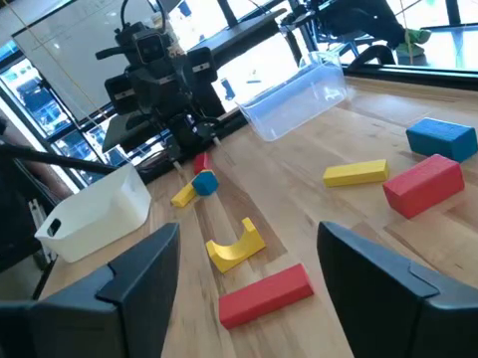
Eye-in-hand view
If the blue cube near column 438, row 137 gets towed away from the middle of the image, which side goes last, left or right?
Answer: left
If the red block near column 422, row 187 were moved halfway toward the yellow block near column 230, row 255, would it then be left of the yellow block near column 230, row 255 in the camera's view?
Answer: no
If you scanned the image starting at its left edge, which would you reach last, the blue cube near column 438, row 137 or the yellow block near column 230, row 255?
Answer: the blue cube
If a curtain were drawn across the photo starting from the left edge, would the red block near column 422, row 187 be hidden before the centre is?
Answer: no
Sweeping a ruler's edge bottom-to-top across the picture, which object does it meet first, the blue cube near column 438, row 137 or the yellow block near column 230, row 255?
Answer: the yellow block
